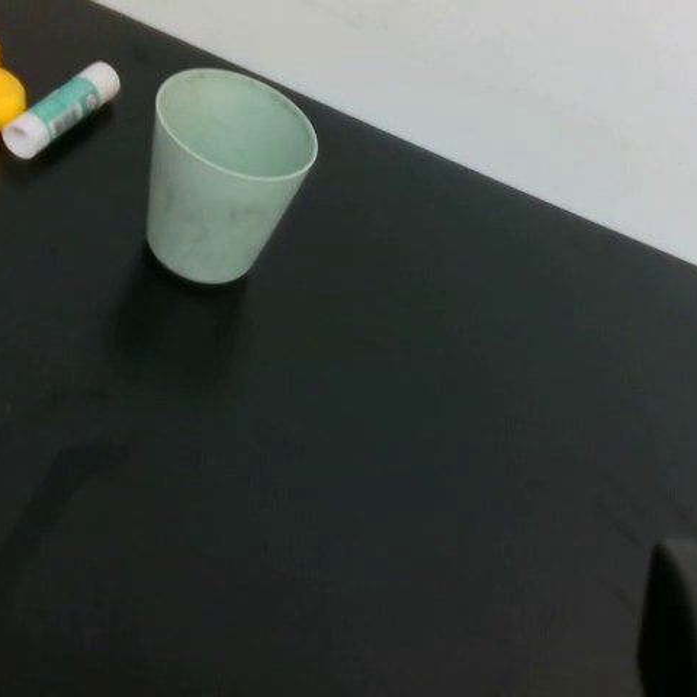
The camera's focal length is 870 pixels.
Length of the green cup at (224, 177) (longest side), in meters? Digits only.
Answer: 0.106
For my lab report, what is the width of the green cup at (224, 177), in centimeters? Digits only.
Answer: 7.3
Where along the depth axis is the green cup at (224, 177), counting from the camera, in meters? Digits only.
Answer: 0.396
